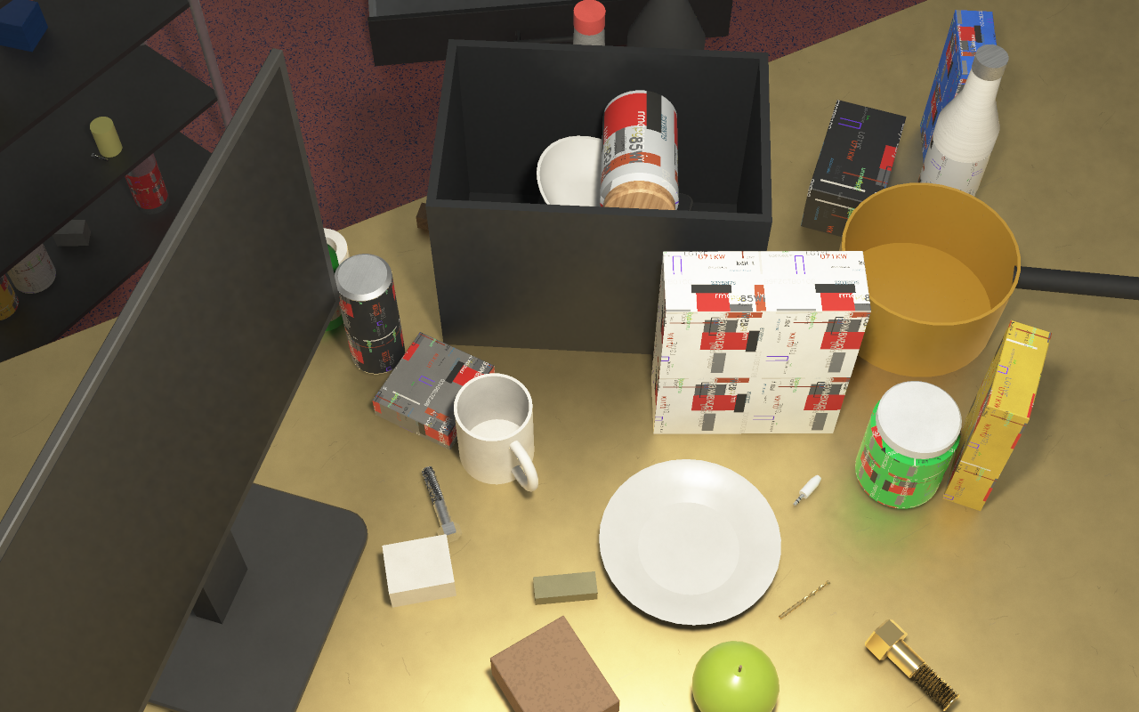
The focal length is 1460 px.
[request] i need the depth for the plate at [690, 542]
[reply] It's about 1.33 m away.
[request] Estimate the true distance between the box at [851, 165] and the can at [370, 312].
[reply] The distance is about 0.52 m.
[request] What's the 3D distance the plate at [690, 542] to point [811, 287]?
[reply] approx 0.27 m
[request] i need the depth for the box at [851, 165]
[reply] Roughly 1.49 m from the viewpoint.
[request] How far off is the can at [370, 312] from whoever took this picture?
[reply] 1.34 m or so.
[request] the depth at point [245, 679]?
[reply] 1.25 m from the camera.
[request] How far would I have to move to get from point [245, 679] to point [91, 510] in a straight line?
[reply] My estimate is 0.35 m.
